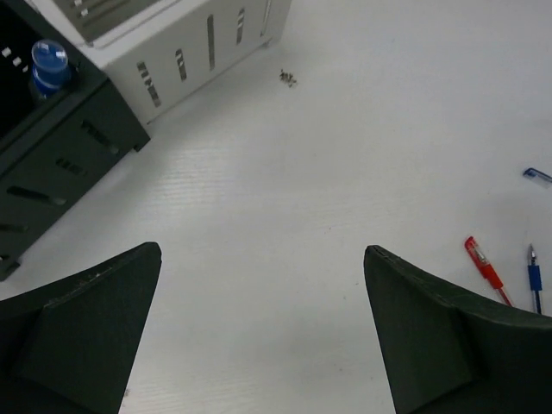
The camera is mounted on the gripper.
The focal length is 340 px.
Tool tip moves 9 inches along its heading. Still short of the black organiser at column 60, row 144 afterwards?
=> no
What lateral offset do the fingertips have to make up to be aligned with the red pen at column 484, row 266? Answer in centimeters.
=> 24.3 centimeters right, approximately.
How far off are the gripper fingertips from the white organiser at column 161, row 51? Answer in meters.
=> approx 0.177 meters
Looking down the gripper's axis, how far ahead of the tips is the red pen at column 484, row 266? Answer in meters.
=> Something like 0.111 meters.
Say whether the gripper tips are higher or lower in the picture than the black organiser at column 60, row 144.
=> In the picture, the gripper tips appear lower than the black organiser at column 60, row 144.
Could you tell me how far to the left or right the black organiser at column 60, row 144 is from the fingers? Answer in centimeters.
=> From here, 13.6 centimeters left.
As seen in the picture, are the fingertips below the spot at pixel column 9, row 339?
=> No.
